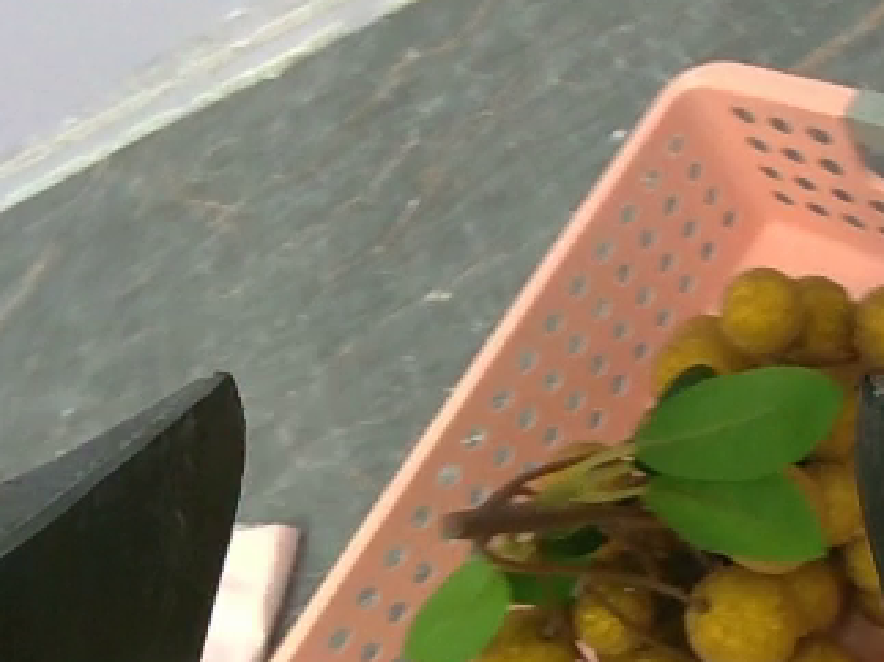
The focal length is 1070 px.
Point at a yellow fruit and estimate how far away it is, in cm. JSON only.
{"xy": [743, 619], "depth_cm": 26.0}
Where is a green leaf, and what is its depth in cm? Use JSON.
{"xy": [737, 428], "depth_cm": 23.0}
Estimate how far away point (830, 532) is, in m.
0.274
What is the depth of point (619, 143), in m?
0.475
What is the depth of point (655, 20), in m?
0.505
